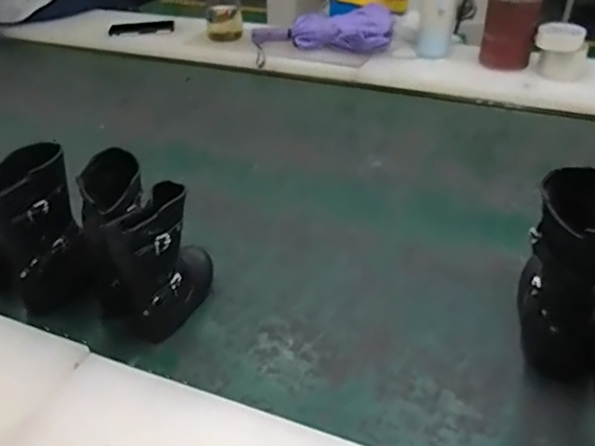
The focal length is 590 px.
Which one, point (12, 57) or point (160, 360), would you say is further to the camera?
point (12, 57)

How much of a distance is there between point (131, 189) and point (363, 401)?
0.316 meters

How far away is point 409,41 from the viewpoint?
52.24 inches

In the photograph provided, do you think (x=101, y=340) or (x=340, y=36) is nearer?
(x=101, y=340)

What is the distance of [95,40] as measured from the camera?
1.472 meters

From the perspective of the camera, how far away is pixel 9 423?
1.713 ft

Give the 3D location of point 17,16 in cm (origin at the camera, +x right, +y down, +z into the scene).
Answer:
(-76.9, -56.6, 160.2)

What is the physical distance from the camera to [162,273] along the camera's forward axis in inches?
24.65

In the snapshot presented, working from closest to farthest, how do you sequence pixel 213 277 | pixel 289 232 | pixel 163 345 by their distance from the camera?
1. pixel 163 345
2. pixel 213 277
3. pixel 289 232

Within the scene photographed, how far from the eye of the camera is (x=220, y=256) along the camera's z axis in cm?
77.3

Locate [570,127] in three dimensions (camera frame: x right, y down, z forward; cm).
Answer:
(50.1, -17.5, 109.6)

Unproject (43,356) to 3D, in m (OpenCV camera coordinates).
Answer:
(-0.252, 0.132, 0.589)

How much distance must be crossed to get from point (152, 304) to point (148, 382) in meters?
0.099

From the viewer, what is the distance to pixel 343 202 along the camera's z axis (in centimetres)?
89.2

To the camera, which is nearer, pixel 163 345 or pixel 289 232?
pixel 163 345

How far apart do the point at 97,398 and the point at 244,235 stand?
1.072 feet

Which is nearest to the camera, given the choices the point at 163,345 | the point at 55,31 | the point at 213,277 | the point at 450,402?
the point at 450,402

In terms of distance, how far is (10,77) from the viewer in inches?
49.40

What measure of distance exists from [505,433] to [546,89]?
791 mm

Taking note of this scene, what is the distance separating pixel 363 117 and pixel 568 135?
1.224 feet

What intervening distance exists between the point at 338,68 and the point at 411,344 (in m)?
0.786

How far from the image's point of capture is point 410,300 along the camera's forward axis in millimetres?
706

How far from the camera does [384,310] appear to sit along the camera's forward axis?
0.694 m
